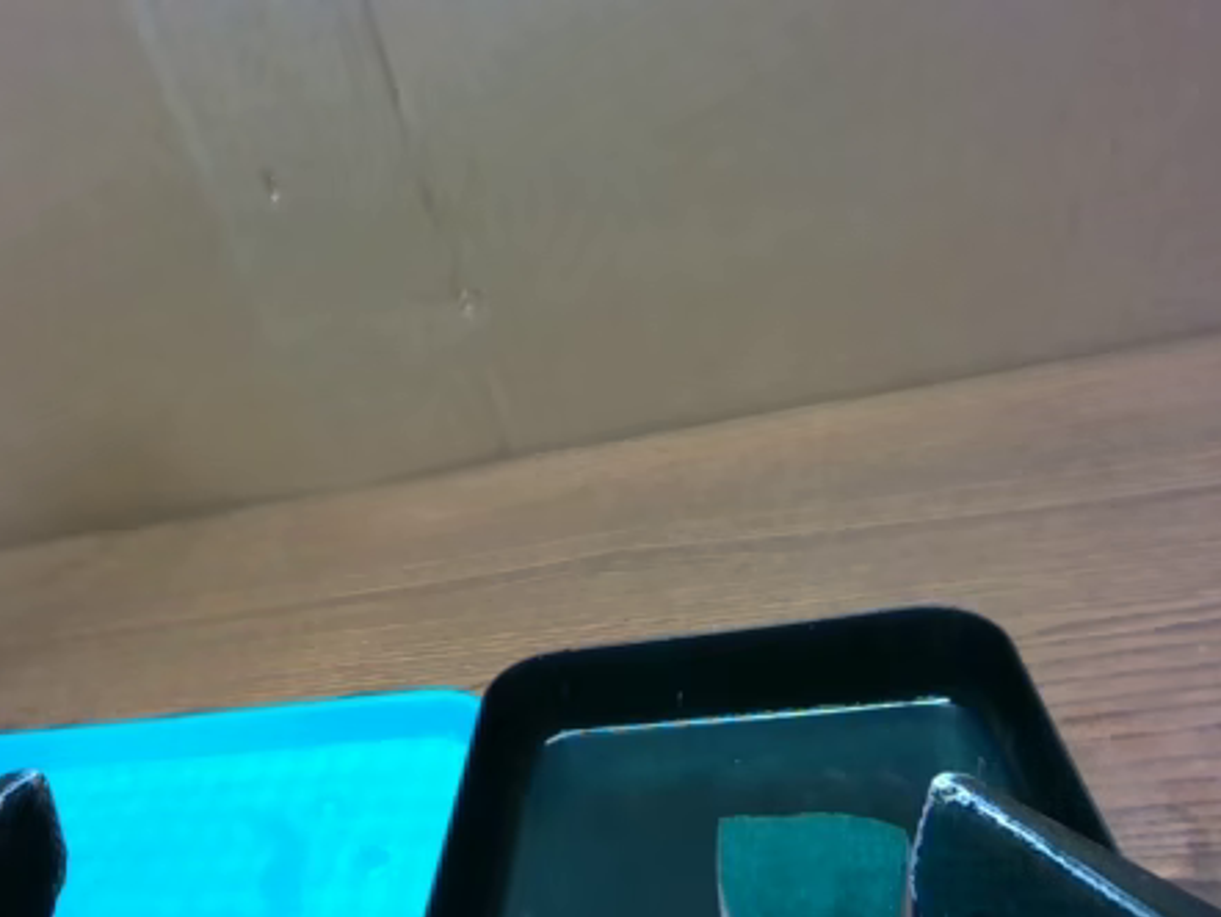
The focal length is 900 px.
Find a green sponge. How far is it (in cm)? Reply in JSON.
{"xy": [808, 865], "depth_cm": 25.3}
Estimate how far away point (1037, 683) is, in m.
0.331
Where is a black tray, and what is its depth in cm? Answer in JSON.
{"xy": [653, 736], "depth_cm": 35.8}
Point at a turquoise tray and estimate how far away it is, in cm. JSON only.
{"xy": [255, 818], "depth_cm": 38.7}
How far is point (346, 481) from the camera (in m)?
0.702
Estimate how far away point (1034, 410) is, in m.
0.509
